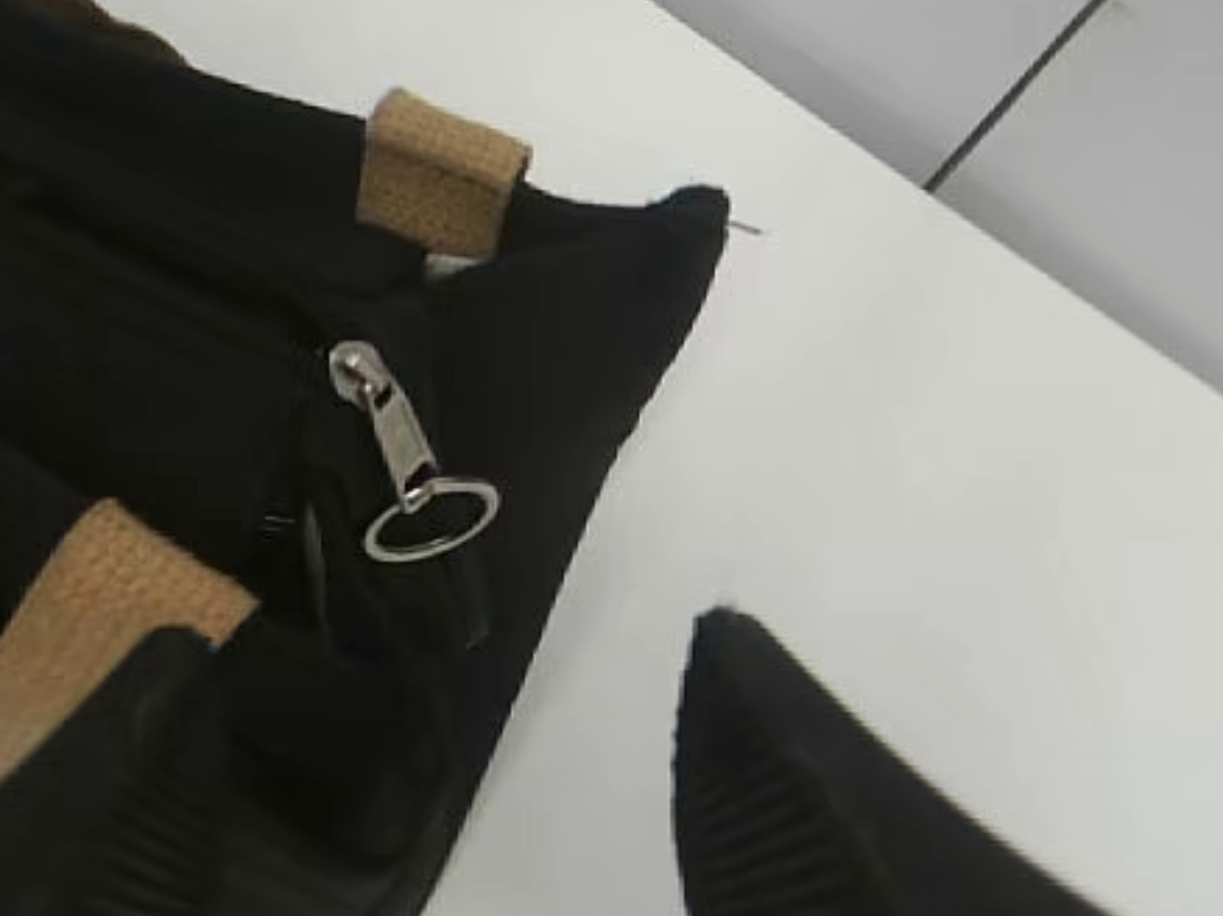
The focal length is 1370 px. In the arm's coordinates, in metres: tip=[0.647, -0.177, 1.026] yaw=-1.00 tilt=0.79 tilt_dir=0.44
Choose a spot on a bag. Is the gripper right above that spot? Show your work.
Bag: at (9, 344)
Where the gripper would land: (367, 827)
Gap right in the image ≈ -0.055 m
Gap up in the image ≈ 0.065 m
Image right, in the arm's axes = (cos(yaw), sin(yaw)) = (cos(-1.00), sin(-1.00)) = (0.540, -0.841)
Image up, in the arm's axes = (-sin(yaw), cos(yaw)) = (0.841, 0.540)
Move = gap right · image right + gap up · image up = -0.055 · (0.540, -0.841) + 0.065 · (0.841, 0.540) = (0.025, 0.081) m
New position = tip + move = (0.647, -0.177) + (0.025, 0.081) = (0.672, -0.096) m
Length of the move = √(0.025² + 0.081²) = 0.085 m
Lined up (within 0.02 m)? 0.085 ≥ 0.02, so no
